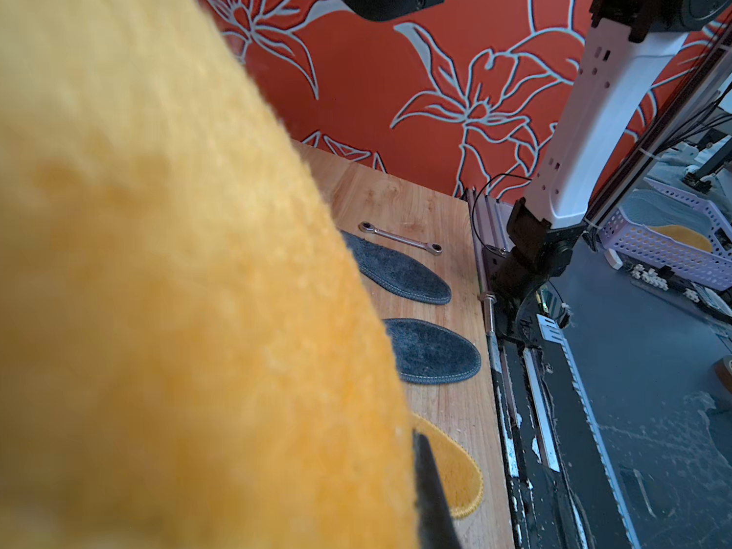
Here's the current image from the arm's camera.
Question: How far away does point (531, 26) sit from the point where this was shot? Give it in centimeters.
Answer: I'd estimate 54.9cm.

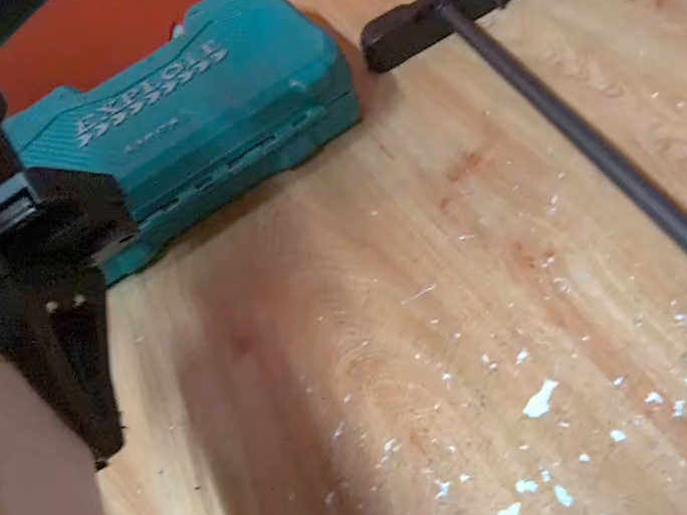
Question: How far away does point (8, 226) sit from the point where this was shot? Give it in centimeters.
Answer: I'd estimate 25.9cm.

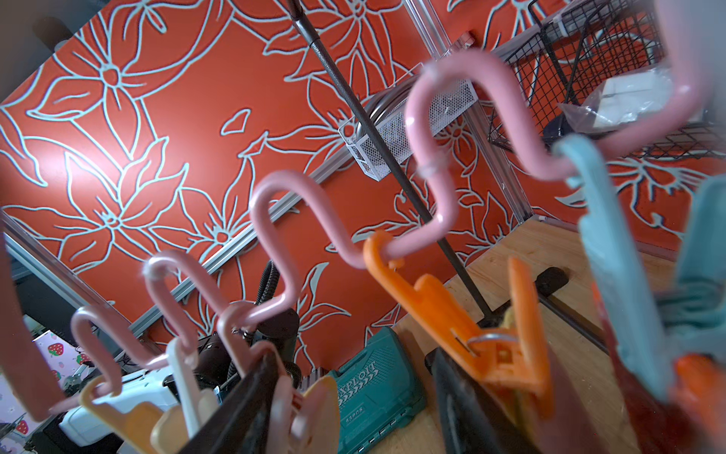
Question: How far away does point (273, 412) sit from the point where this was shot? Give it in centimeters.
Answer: I'd estimate 8.7cm.

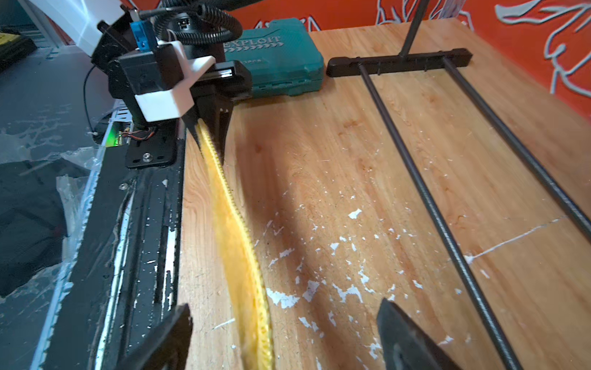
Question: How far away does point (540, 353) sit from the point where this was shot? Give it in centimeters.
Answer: I'd estimate 26.1cm.

